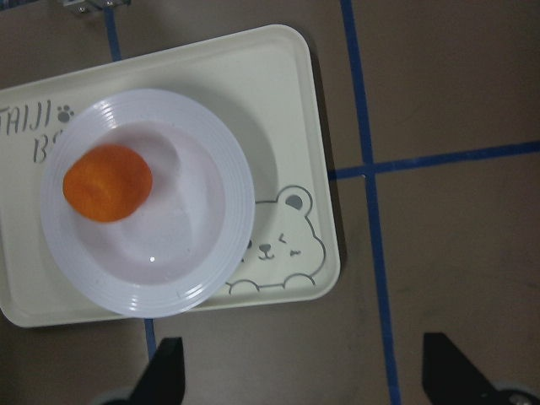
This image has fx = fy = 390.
The orange seen at <107, 183> — how wide is it in reality? (in inches)
3.0 in

Need the farther of the orange seen at <107, 183> and the white round plate seen at <153, 263> from the camera.
The white round plate

